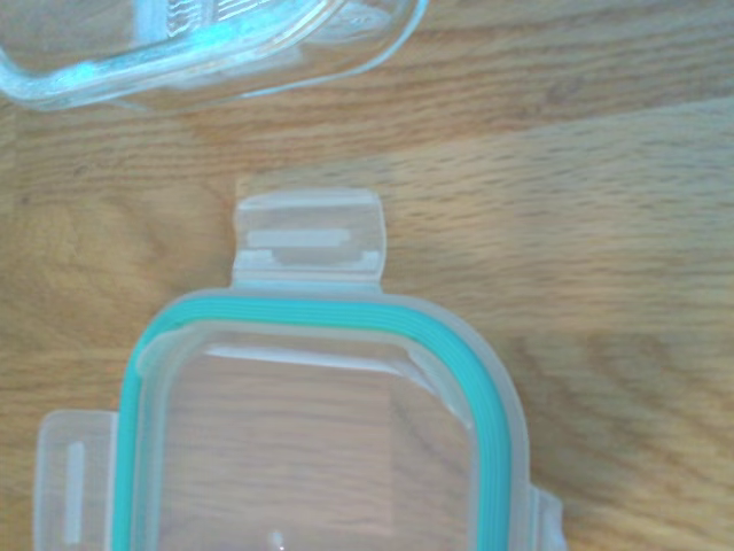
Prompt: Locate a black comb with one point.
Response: I can't find the black comb in this picture.

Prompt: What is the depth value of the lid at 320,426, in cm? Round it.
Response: Close to 19 cm.

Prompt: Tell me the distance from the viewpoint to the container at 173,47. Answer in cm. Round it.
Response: The camera is 15 cm from the container at 173,47.

